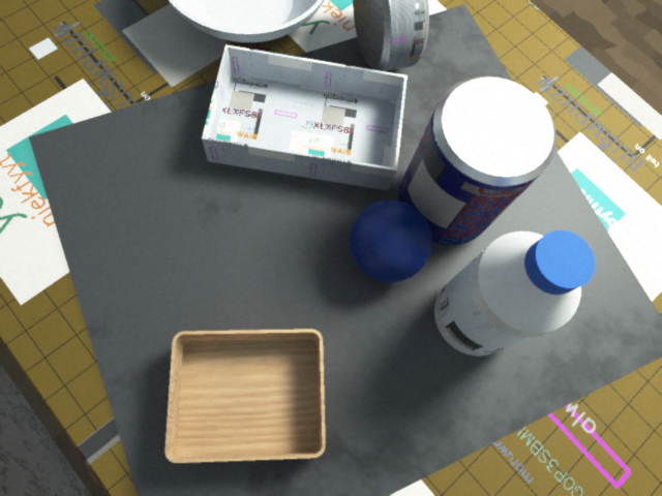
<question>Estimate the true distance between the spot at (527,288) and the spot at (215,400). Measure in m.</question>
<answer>0.207</answer>
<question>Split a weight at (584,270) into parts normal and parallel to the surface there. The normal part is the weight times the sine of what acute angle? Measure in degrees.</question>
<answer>90</answer>
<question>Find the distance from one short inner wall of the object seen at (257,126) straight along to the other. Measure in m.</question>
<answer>0.137</answer>
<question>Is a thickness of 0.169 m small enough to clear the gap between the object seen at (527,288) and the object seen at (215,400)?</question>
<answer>No.</answer>
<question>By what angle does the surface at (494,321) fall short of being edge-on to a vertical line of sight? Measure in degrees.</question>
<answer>1</answer>
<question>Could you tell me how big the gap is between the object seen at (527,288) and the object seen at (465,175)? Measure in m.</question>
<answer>0.023</answer>
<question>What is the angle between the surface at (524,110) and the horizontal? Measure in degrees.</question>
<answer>0</answer>
